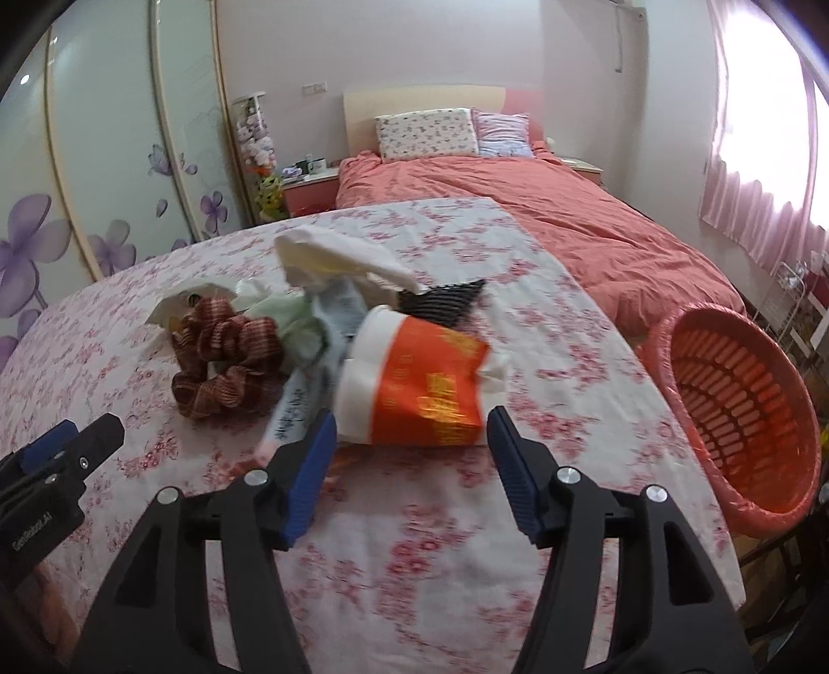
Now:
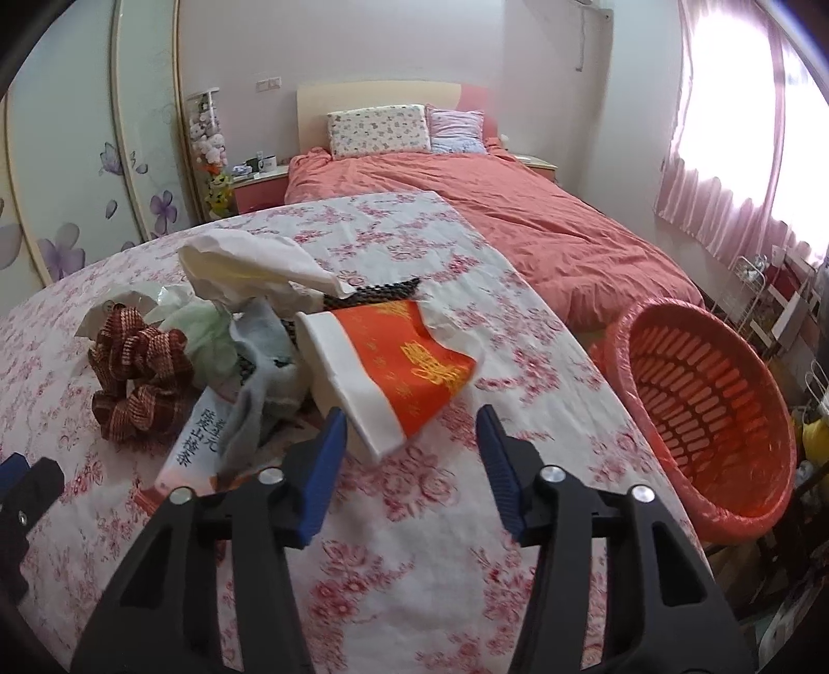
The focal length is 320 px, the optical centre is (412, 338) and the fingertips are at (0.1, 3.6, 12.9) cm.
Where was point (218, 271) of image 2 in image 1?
[309, 262]
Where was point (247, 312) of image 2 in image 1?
[334, 304]
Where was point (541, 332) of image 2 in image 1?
[593, 331]
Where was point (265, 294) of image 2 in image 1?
[351, 287]
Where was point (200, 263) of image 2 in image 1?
[294, 253]
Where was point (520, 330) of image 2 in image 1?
[574, 328]
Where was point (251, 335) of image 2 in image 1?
[337, 325]
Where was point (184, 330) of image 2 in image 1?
[273, 318]
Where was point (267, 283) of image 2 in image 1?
[353, 276]
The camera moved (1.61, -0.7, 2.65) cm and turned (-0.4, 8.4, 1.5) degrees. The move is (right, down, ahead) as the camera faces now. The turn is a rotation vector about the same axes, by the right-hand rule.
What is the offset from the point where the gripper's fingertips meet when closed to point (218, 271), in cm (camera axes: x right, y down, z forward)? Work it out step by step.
Match in image 1: (309, 262)
Lens distortion: too large to triangulate
Depth ≈ 16.0 cm
Right of the camera ≈ -11.4 cm
Down from the camera ≈ -4.0 cm
Offset = (right, down, depth) − fingertips = (-11.4, -4.0, 16.0) − (0.1, 3.6, 12.9) = (-11.5, -7.6, 3.1) cm
Between the fingers? no
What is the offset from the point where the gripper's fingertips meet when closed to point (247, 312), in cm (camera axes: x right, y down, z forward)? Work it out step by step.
Match in image 1: (334, 304)
Lens distortion: too large to triangulate
Depth ≈ 17.4 cm
Right of the camera ≈ -10.0 cm
Down from the camera ≈ -1.6 cm
Offset = (right, down, depth) − fingertips = (-10.0, -1.6, 17.4) − (0.1, 3.6, 12.9) = (-10.1, -5.2, 4.5) cm
Between the fingers? no
